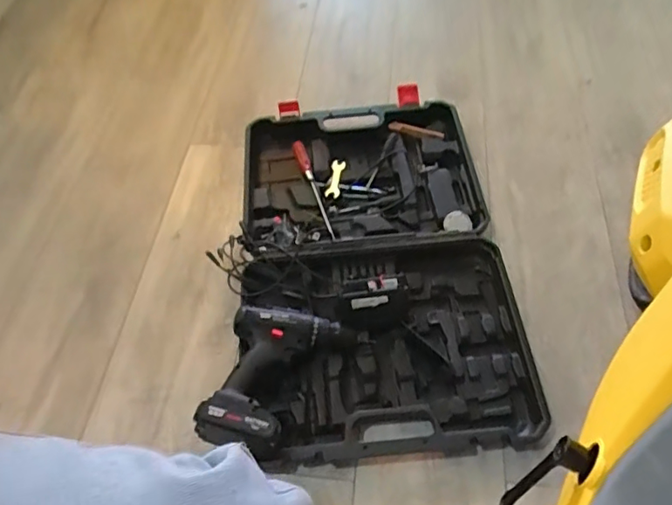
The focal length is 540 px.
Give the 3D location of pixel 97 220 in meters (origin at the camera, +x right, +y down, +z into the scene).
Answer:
(-0.458, -0.061, 1.030)

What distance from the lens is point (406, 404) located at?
29.81 inches

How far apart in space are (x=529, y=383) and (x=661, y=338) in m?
0.251

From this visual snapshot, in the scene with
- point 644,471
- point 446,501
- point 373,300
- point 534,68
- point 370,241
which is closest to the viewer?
point 644,471

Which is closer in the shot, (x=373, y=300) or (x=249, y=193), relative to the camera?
(x=373, y=300)

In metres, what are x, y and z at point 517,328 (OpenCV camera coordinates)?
(0.269, 0.112, 0.793)

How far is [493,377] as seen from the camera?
765 millimetres

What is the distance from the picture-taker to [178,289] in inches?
35.30

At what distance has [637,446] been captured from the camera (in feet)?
1.366

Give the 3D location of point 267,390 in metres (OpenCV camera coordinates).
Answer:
(-0.095, 0.193, 0.746)

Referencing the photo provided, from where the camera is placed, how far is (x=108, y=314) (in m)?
0.891

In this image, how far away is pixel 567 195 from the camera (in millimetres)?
963

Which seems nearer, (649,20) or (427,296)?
(427,296)

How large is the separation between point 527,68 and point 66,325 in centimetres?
103.0

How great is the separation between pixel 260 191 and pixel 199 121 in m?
0.321

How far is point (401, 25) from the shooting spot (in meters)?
1.142

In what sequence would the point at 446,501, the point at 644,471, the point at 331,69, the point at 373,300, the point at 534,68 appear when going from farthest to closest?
1. the point at 331,69
2. the point at 534,68
3. the point at 373,300
4. the point at 446,501
5. the point at 644,471

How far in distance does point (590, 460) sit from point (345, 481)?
363 millimetres

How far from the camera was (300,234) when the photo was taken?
3.040 ft

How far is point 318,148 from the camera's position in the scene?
3.352 feet

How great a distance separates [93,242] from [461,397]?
27.94 inches

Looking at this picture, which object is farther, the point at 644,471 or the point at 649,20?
the point at 649,20

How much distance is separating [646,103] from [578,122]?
13.7 centimetres
